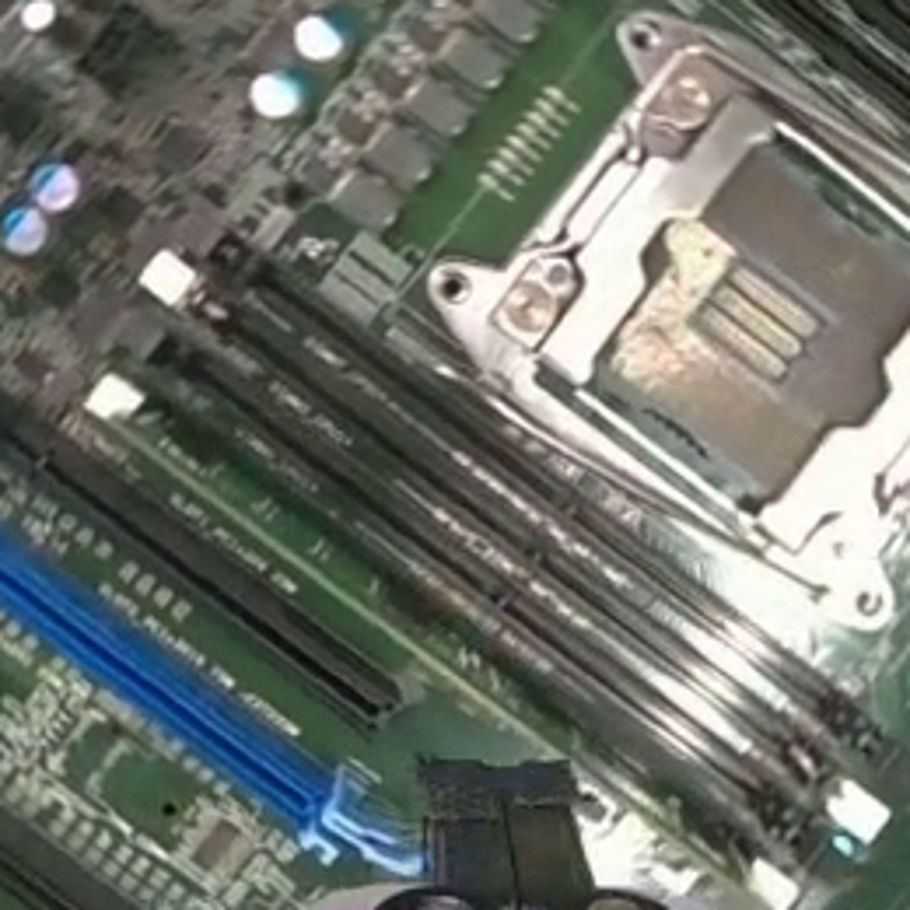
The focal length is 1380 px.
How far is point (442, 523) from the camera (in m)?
0.25
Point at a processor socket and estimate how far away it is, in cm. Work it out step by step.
Position in the image: (754, 316)
Edge pixels: (639, 495), (874, 135)
Apparent size = √((874 − 639)² + (495 − 135)²) = 430 px
Real size ≈ 7.6 cm
Distance from the camera = focal length × real size / apparent size = 1380 × 7.6 / 430 = 24.4 cm
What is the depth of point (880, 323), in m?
0.25
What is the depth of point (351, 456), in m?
0.25
